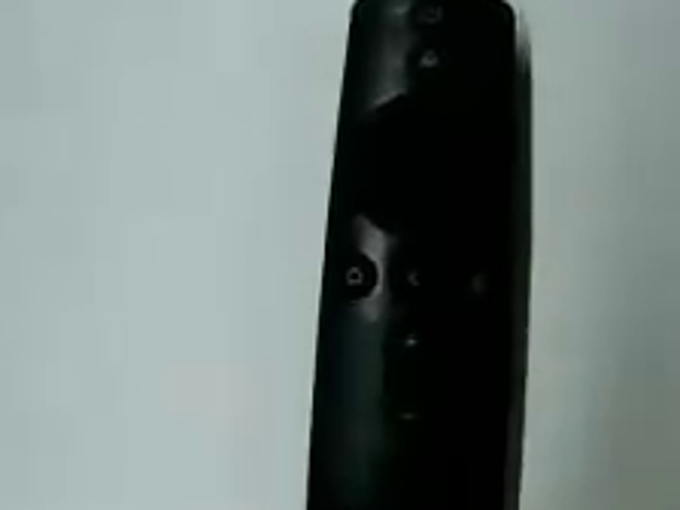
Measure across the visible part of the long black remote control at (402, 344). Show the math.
True span ≈ 3.5 cm
Opposite edges: (320, 338), (520, 354)
Span in the image = √((520 - 320)² + (354 - 338)²) = 201 px
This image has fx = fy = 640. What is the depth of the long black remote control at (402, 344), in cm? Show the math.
Distance from the camera = focal length · true span / span in the image = 640 · 3.5 / 201 = 11.1 cm
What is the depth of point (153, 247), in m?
0.137
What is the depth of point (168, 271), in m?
0.136
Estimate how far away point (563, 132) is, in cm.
13.8
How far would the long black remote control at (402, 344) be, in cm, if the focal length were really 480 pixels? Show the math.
Distance from the camera = focal length · true span / span in the image = 480 · 3.5 / 201 = 8.4 cm
